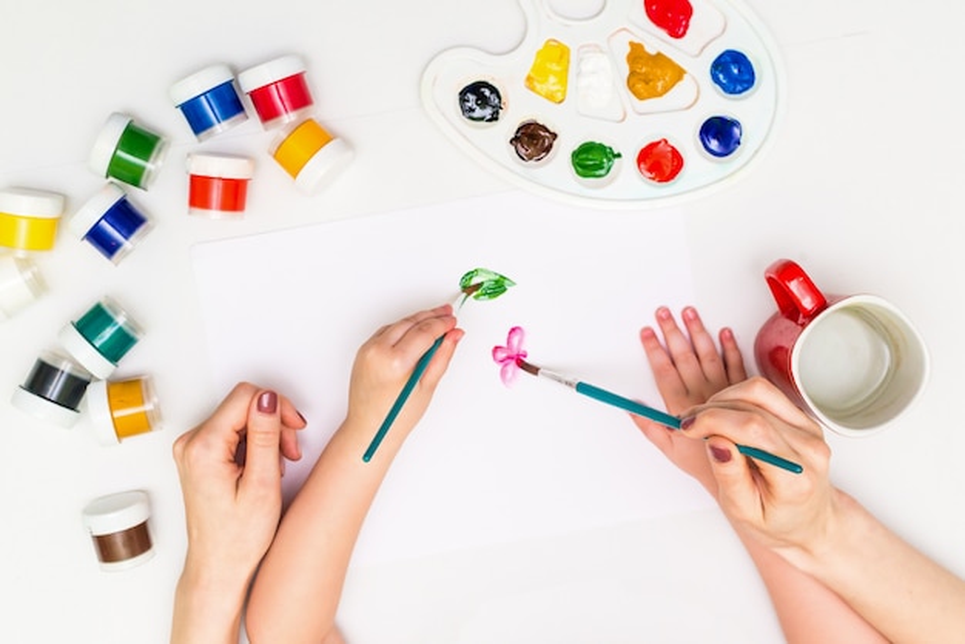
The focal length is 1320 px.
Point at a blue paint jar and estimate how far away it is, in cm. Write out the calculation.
Position in the image: (110, 222)
Edge pixels: (84, 205), (136, 242)
Span in pixels = √((136 - 84)² + (242 - 205)²) = 64 px
True span ≈ 3.6 cm
Depth = focal length × true span / span in pixels = 1320 × 3.6 / 64 = 74.2 cm
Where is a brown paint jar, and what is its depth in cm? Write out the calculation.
Position in the image: (121, 529)
Edge pixels: (116, 495), (125, 569)
Span in pixels = √((125 - 116)² + (569 - 495)²) = 75 px
True span ≈ 4.3 cm
Depth = focal length × true span / span in pixels = 1320 × 4.3 / 75 = 75.7 cm
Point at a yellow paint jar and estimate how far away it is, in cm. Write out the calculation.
Position in the image: (310, 154)
Edge pixels: (275, 142), (347, 164)
Span in pixels = √((347 - 275)² + (164 - 142)²) = 75 px
True span ≈ 4.3 cm
Depth = focal length × true span / span in pixels = 1320 × 4.3 / 75 = 75.7 cm
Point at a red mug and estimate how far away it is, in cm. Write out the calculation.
Position in the image: (839, 353)
Edge pixels: (765, 278), (910, 404)
Span in pixels = √((910 - 765)² + (404 - 278)²) = 192 px
True span ≈ 10.8 cm
Depth = focal length × true span / span in pixels = 1320 × 10.8 / 192 = 74.3 cm
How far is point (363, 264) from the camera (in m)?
0.770
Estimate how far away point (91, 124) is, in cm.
76.9
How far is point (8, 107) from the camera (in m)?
0.767
